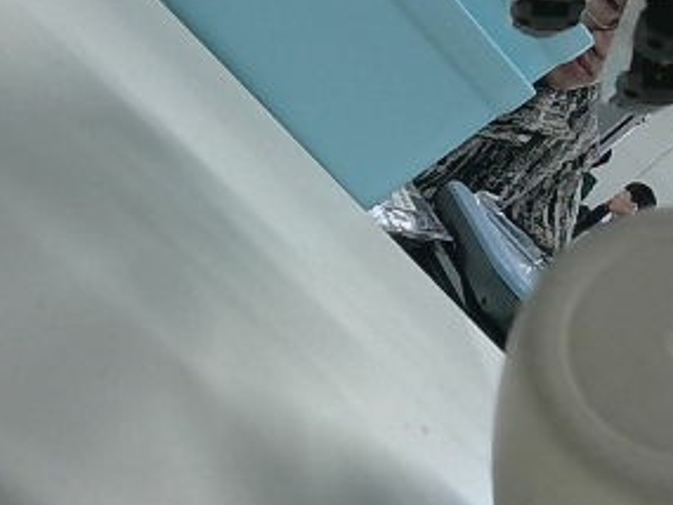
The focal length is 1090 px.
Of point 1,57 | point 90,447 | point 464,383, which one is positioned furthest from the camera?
point 464,383

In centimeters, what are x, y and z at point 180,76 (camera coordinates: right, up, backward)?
(-5.1, 5.9, -36.7)

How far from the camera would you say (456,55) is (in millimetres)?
440

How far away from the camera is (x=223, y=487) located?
7.37 inches

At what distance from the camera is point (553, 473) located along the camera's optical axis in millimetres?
192

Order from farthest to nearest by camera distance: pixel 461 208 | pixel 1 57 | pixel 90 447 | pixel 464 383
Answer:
pixel 461 208
pixel 464 383
pixel 1 57
pixel 90 447

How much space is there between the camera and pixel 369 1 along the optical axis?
43.1 centimetres

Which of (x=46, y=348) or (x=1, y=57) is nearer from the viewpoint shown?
(x=46, y=348)

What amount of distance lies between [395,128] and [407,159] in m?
0.015

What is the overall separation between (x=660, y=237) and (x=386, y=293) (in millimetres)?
193

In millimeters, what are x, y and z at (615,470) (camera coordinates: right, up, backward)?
(47, -37, -182)

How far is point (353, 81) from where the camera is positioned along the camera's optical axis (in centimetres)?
44.5

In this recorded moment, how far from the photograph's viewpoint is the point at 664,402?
18.5 centimetres

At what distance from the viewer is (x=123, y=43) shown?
0.337 metres

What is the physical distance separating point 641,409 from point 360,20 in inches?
11.01

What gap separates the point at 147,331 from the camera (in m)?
0.207

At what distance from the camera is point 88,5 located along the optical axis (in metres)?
0.334

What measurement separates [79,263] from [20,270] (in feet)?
0.068

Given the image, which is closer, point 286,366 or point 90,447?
point 90,447

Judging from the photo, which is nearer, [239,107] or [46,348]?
[46,348]

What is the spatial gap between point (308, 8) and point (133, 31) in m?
0.096

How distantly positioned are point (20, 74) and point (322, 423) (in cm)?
10.2

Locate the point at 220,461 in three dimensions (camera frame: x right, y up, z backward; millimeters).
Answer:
(-20, -36, -193)
